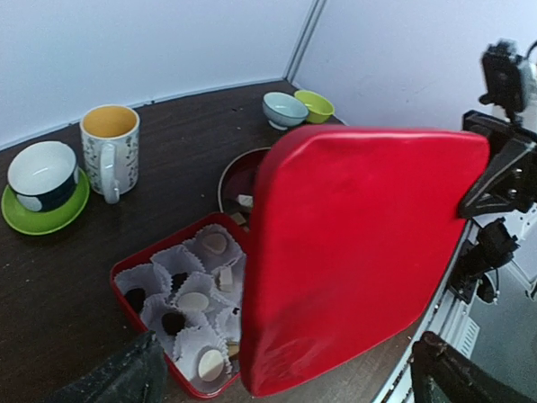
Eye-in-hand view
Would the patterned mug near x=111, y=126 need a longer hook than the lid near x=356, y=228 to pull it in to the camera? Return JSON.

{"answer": "yes"}

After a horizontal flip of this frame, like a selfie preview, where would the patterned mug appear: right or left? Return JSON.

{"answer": "right"}

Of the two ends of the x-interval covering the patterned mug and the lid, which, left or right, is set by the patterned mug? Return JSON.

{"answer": "left"}

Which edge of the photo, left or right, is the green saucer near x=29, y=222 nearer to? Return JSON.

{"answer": "left"}

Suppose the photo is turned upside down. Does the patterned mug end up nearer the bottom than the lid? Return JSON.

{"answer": "yes"}

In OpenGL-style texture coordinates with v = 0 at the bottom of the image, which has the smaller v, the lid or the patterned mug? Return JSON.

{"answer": "the lid"}

